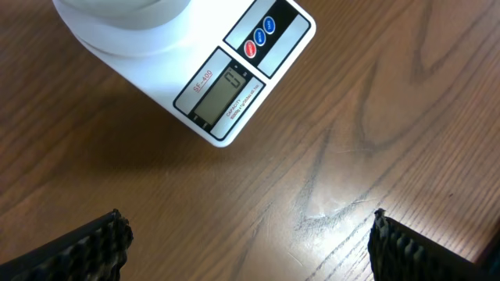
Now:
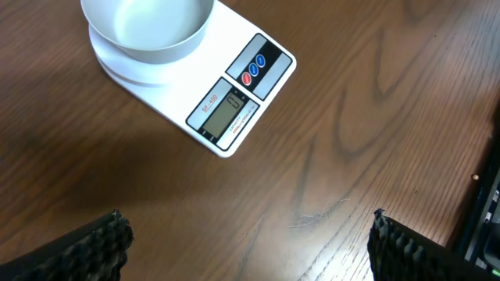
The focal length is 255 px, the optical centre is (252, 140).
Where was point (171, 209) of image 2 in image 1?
[159, 203]
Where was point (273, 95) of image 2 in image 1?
[283, 71]
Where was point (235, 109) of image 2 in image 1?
[235, 89]
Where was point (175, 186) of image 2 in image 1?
[164, 178]
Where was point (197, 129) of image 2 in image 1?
[187, 114]
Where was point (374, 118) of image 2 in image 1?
[410, 101]
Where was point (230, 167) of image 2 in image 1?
[227, 158]
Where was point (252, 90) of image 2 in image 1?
[257, 65]
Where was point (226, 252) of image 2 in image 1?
[220, 252]
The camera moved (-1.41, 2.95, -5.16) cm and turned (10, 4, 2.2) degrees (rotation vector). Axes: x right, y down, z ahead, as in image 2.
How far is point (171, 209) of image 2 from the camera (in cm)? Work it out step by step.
Match in image 1: (159, 203)
Lens distortion: small
With the camera's turn undone = (159, 203) rotated by (-10, -4, -2.2) degrees = (135, 260)
Disparity in y = 260 − 209 = 51 px
Pixels from centre = 260 − 140 = 120 px
Depth = (focal length × move down − pixels from centre × move ahead) / disparity = (255 × 2.95 − 120 × (-5.16)) / 51 = (752.25 − (-619.2)) / 51 = 1371.45 / 51 = 26.9 cm
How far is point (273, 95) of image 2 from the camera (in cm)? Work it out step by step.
Match in image 1: (283, 71)
Lens distortion: small
With the camera's turn undone = (283, 71) rotated by (-10, -4, -2.2) degrees = (263, 117)
Disparity in y = 117 − 95 = 22 px
Pixels from centre = 117 − 140 = -23 px
Depth = (focal length × move down − pixels from centre × move ahead) / disparity = (255 × 2.95 − (-23) × (-5.16)) / 22 = (752.25 − 118.68) / 22 = 633.57 / 22 = 28.8 cm
